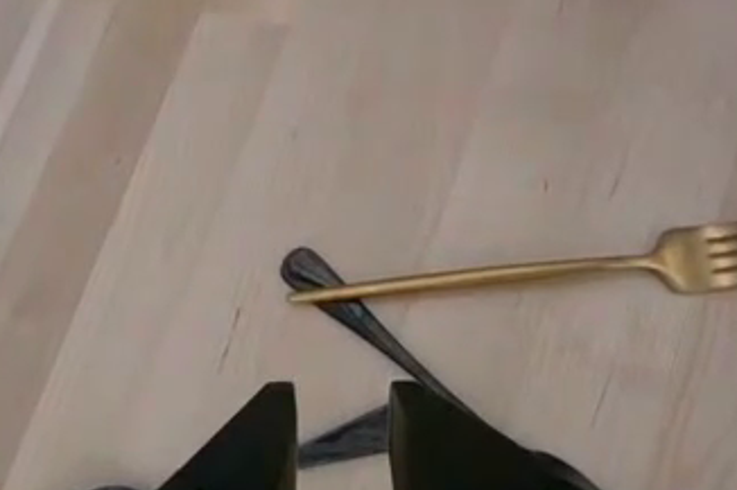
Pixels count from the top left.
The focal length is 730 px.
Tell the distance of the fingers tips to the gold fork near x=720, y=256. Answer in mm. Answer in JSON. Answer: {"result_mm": 211}
